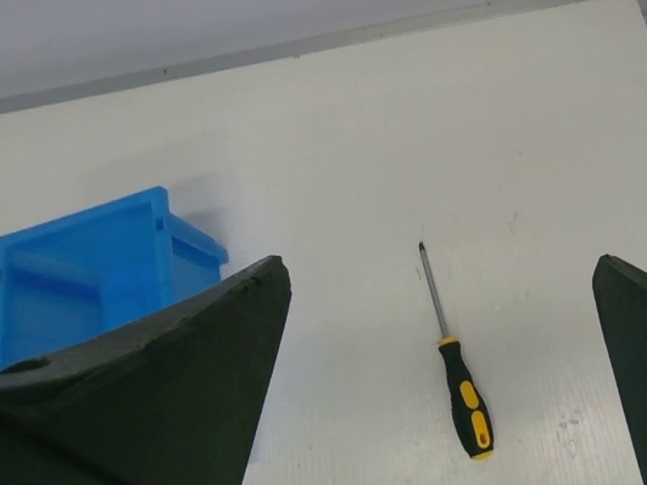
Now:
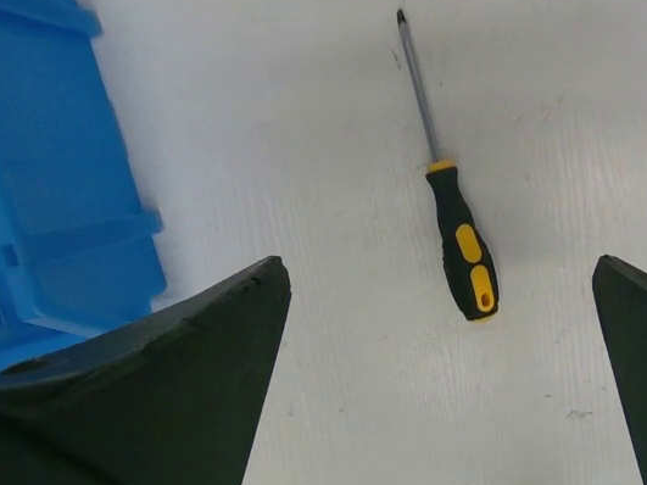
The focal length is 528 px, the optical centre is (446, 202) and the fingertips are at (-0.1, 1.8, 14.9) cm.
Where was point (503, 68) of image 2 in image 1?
[488, 276]
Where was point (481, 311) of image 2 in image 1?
[480, 447]
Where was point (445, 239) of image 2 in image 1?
[452, 392]
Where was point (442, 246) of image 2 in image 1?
[451, 399]
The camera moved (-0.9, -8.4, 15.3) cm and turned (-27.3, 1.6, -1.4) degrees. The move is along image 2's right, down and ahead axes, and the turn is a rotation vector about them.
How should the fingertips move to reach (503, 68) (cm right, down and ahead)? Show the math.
Match in image 1: (488, 276)
Lens distortion: small
With the camera's turn undone = (488, 276) rotated by (27.3, -1.6, 1.4) degrees = (476, 18)
Disparity in y = 18 - 68 = -50 px
Pixels from centre = 18 - 202 = -184 px
Depth = (focal length · move down - pixels from centre · move ahead) / disparity = (528 · (-8.4) - (-184) · 15.3) / (-50) = (-4435.2 - (-2815.2)) / (-50) = -1620 / (-50) = 32.4 cm
Right of the camera = (x - centre x) · depth / focal length = (503 - 446) · 32.4 / 528 = 3.5 cm
Down from the camera = (y - centre y) · depth / focal length = (68 - 202) · 32.4 / 528 = -8.2 cm
From the fingertips = (right, down, depth) - fingertips = (3.5, -8.2, 32.4) - (-0.1, 1.8, 14.9) = (3.6, -10.0, 17.5) cm
Between the fingers? no
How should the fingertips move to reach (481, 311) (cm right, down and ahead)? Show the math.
Match in image 1: (480, 447)
Lens distortion: small
With the camera's turn undone = (480, 447) rotated by (27.3, -1.6, 1.4) degrees = (460, 180)
Disparity in y = 180 - 311 = -131 px
Pixels from centre = 180 - 202 = -22 px
Depth = (focal length · move down - pixels from centre · move ahead) / disparity = (528 · (-8.4) - (-22) · 15.3) / (-131) = (-4435.2 - (-336.6)) / (-131) = -4098.6 / (-131) = 31.3 cm
Right of the camera = (x - centre x) · depth / focal length = (481 - 446) · 31.3 / 528 = 2.1 cm
Down from the camera = (y - centre y) · depth / focal length = (311 - 202) · 31.3 / 528 = 6.5 cm
From the fingertips = (right, down, depth) - fingertips = (2.1, 6.5, 31.3) - (-0.1, 1.8, 14.9) = (2.2, 4.7, 16.4) cm
Between the fingers? no
